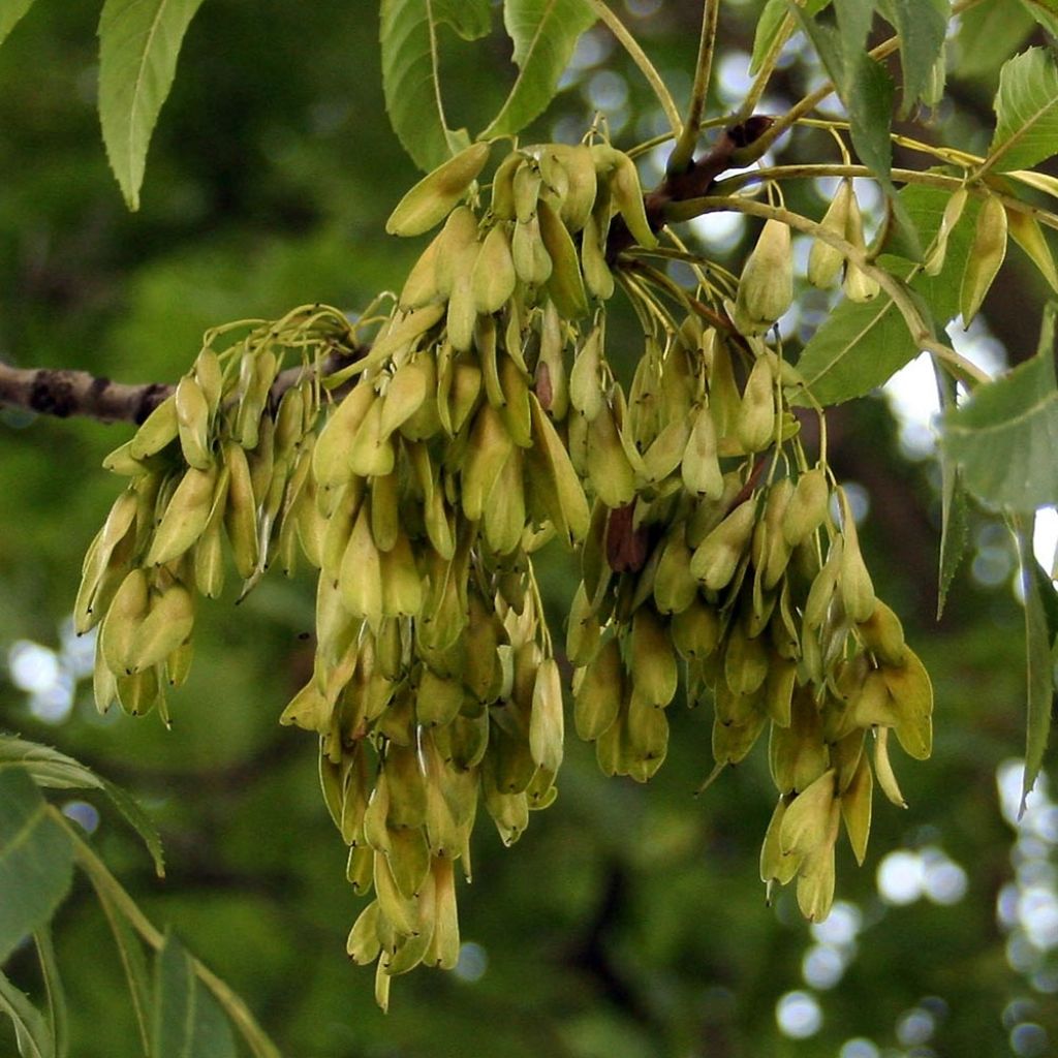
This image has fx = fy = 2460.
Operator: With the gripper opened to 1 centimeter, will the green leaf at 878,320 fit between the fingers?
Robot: No.
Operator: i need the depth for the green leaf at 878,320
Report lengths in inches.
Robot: It's roughly 27.6 inches from the lens.
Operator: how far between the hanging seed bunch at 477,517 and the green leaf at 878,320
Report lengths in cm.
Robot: About 18.2 centimeters, straight-line.
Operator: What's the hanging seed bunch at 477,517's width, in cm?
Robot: It's about 21.8 centimeters across.
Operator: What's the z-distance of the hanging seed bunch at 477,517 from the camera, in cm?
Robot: Roughly 56.7 centimeters from the viewpoint.
